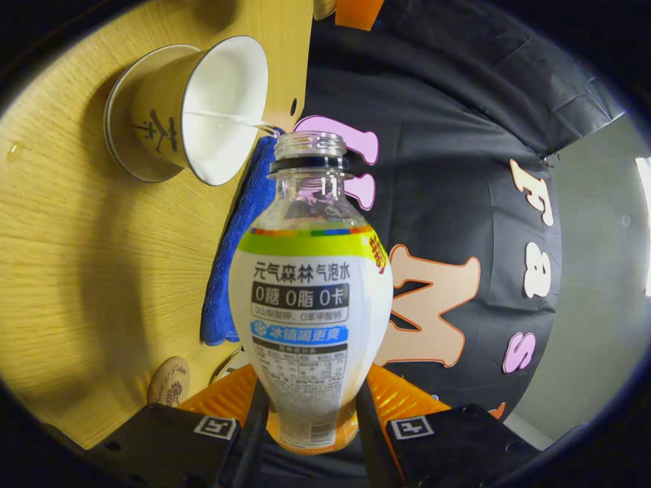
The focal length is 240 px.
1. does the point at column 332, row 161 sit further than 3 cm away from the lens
yep
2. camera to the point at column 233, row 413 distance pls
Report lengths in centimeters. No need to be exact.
6 cm
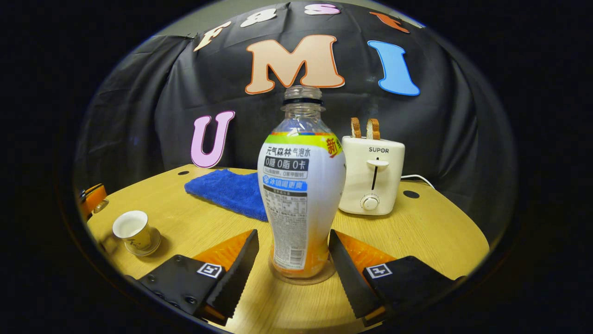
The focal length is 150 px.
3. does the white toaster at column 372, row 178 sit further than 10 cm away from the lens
yep
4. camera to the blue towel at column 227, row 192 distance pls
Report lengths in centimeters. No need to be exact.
32 cm
